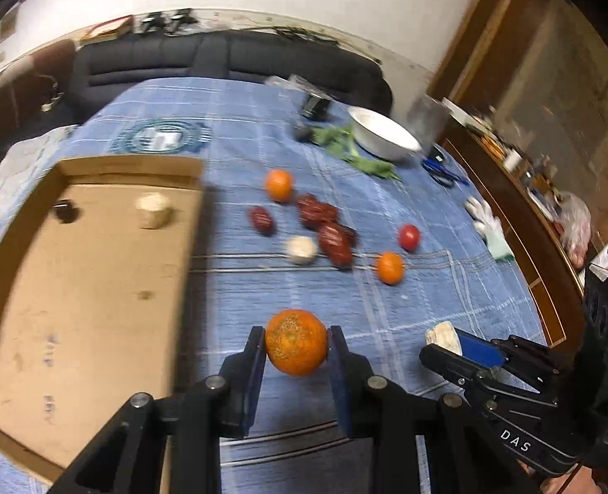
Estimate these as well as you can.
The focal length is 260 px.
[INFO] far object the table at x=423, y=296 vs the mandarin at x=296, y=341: the table
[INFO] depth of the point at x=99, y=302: 15 centimeters
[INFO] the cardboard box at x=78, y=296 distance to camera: 14 centimeters
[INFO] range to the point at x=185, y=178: 24 centimeters
